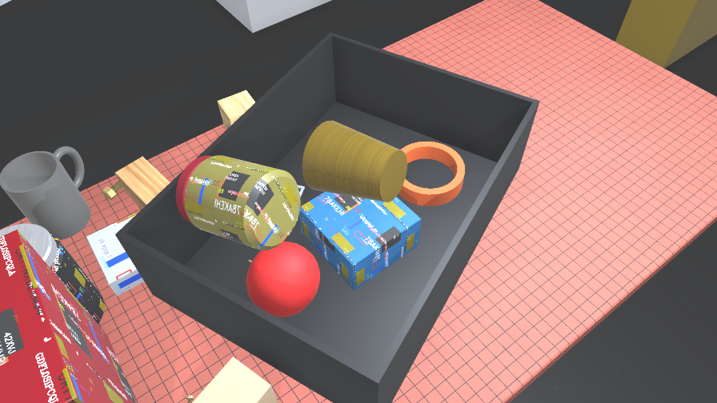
The distance from the box @ <359, 233> to the jar @ <239, 200> is 150 mm.
The distance from the camera to the box @ <359, 233> minus the distance to the jar @ <239, 200> comes out to 86 mm.
The bolt @ <112, 190> is at a depth of 718 mm.
The image puts the spot at <17, 92> at a depth of 2261 mm.
The estimated depth of the spot at <686, 119> from the camera is 804 mm.
